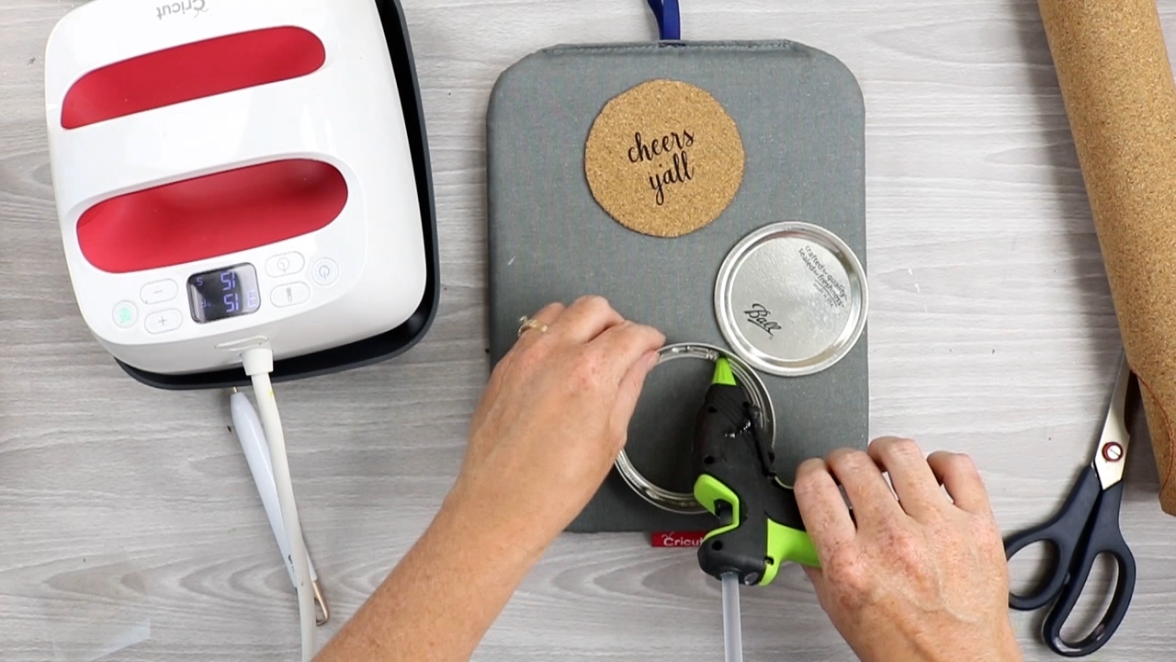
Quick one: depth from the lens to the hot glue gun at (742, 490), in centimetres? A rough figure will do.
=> 63 centimetres
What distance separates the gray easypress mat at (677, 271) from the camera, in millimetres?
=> 702 millimetres
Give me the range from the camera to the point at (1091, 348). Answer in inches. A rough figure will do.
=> 28 inches
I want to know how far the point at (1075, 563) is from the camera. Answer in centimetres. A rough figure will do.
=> 71 centimetres
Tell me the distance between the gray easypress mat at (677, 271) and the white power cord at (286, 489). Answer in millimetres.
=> 237 millimetres
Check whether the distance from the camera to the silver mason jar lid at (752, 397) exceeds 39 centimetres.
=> Yes
